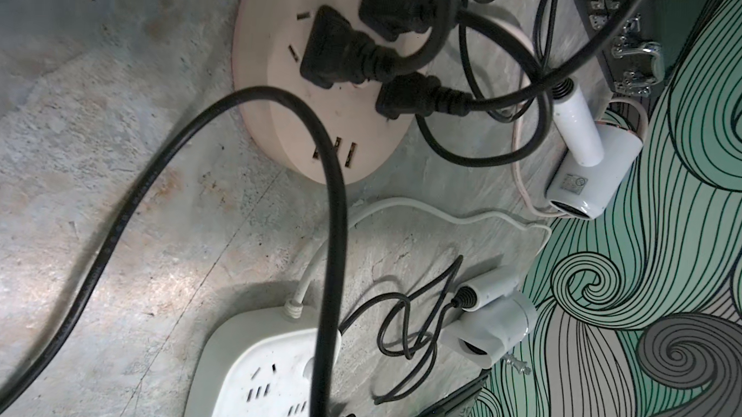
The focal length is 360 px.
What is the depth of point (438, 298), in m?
0.422
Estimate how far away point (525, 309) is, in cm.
49.6
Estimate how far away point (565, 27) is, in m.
0.371
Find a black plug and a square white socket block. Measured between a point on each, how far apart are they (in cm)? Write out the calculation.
Black plug: at (413, 95), depth ≈ 17.6 cm
Square white socket block: at (251, 385), depth ≈ 20.9 cm
Difference across the image ≈ 16.8 cm
Depth difference = 20.9 - 17.6 = 3.3 cm
Distance = √(difference across the image² + depth difference²) = √(16.8² + 3.3²) = 17.1 cm
